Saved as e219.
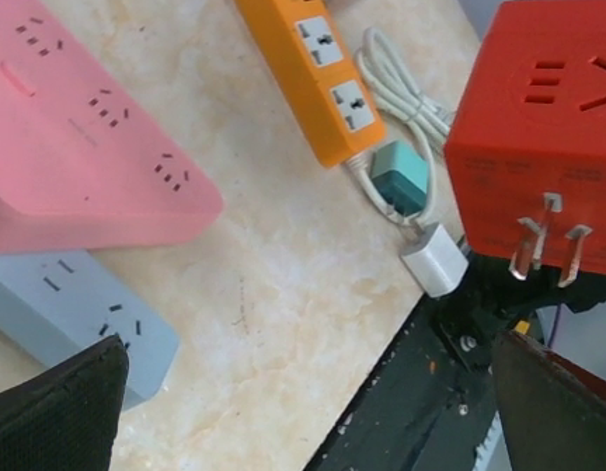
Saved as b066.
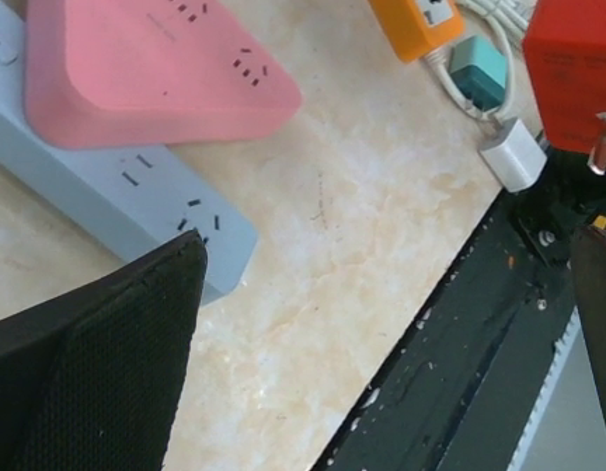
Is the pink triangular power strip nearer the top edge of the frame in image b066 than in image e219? yes
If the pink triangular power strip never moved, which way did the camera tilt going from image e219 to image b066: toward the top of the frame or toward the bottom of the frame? toward the bottom of the frame
